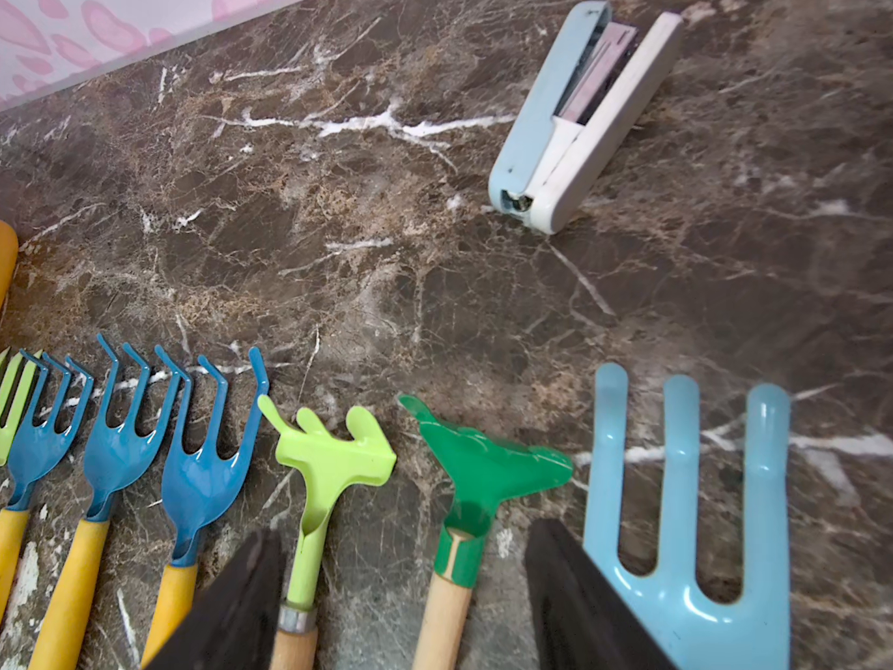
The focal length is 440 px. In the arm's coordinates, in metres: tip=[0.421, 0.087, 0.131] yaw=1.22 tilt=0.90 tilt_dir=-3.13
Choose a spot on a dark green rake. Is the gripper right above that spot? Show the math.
Dark green rake: at (482, 468)
Where the gripper would land: (512, 521)
Error right in the picture ≈ -0.011 m
Error up in the picture ≈ 0.021 m
Picture right, in the arm's axes = (cos(yaw), sin(yaw)) = (cos(1.22), sin(1.22)) = (0.344, 0.939)
Picture up, in the arm's axes = (-sin(yaw), cos(yaw)) = (-0.939, 0.344)
Move = error right * picture right + error up * picture up = -0.011 * (0.344, 0.939) + 0.021 * (-0.939, 0.344) = (-0.024, -0.003) m
Target = tip + move = (0.421, 0.087) + (-0.024, -0.003) = (0.397, 0.084) m
Length of the move = sqrt((-0.024)^2 + (-0.003)^2) = 0.024 m
Lined up (within 0.02 m)? 0.024 >= 0.02, so no
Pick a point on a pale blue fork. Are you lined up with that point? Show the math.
Pale blue fork: at (686, 555)
Where the gripper would land: (512, 521)
Error right in the picture ≈ 0.064 m
Error up in the picture ≈ -0.009 m
Picture right, in the arm's axes = (cos(yaw), sin(yaw)) = (cos(1.22), sin(1.22)) = (0.344, 0.939)
Picture up, in the arm's axes = (-sin(yaw), cos(yaw)) = (-0.939, 0.344)
Move = error right * picture right + error up * picture up = 0.064 * (0.344, 0.939) + (-0.009) * (-0.939, 0.344) = (0.030, 0.057) m
Target = tip + move = (0.421, 0.087) + (0.030, 0.057) = (0.451, 0.144) m
Length of the move = sqrt(0.030^2 + 0.057^2) = 0.064 m
Lined up (within 0.02 m)? 0.064 >= 0.02, so no
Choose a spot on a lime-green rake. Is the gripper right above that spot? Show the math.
Lime-green rake: at (327, 453)
Where the gripper would land: (512, 521)
Error right in the picture ≈ -0.092 m
Error up in the picture ≈ 0.028 m
Picture right, in the arm's axes = (cos(yaw), sin(yaw)) = (cos(1.22), sin(1.22)) = (0.344, 0.939)
Picture up, in the arm's axes = (-sin(yaw), cos(yaw)) = (-0.939, 0.344)
Move = error right * picture right + error up * picture up = -0.092 * (0.344, 0.939) + 0.028 * (-0.939, 0.344) = (-0.058, -0.077) m
Target = tip + move = (0.421, 0.087) + (-0.058, -0.077) = (0.363, 0.010) m
Length of the move = sqrt((-0.058)^2 + (-0.077)^2) = 0.096 m
Lined up (within 0.02 m)? 0.096 >= 0.02, so no
